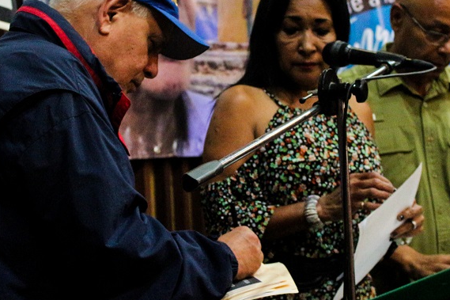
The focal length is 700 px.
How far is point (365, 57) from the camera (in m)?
1.505
